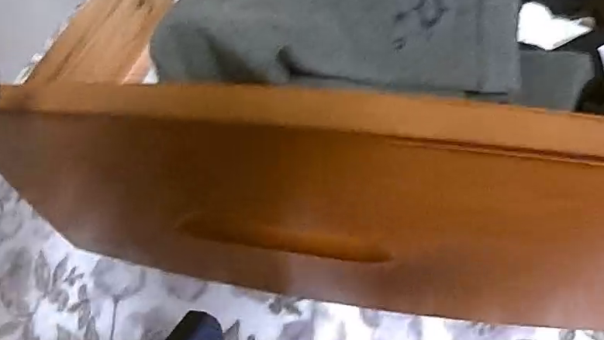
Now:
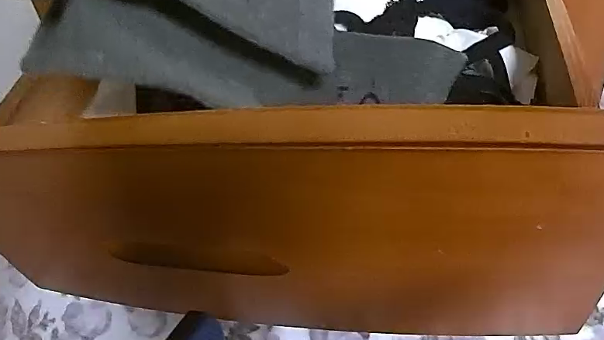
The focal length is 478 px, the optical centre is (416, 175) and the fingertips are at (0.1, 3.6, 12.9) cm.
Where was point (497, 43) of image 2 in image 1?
[597, 39]
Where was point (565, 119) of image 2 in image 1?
out of view
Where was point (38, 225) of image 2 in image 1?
[91, 189]
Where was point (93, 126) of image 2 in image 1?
[185, 92]
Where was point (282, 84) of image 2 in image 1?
[390, 59]
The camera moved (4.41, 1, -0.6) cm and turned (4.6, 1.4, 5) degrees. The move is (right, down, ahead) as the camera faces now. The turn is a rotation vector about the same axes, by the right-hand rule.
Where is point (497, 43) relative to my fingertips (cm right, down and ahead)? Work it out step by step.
In image 1: (597, 39)
Lens distortion: too large to triangulate
Depth by eye ≈ 26.4 cm
Right of the camera ≈ 4.6 cm
Down from the camera ≈ -7.5 cm
Offset = (right, down, depth) - fingertips = (4.6, -7.5, 26.4) - (0.1, 3.6, 12.9) = (4.5, -11.1, 13.5) cm
Between the fingers? no
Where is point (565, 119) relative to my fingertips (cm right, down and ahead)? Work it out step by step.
In image 1: out of view, so can't triangulate
Depth by eye ≈ 13.9 cm
Right of the camera ≈ 4.5 cm
Down from the camera ≈ -1.7 cm
Offset = (right, down, depth) - fingertips = (4.5, -1.7, 13.9) - (0.1, 3.6, 12.9) = (4.4, -5.3, 1.0) cm
Between the fingers? no
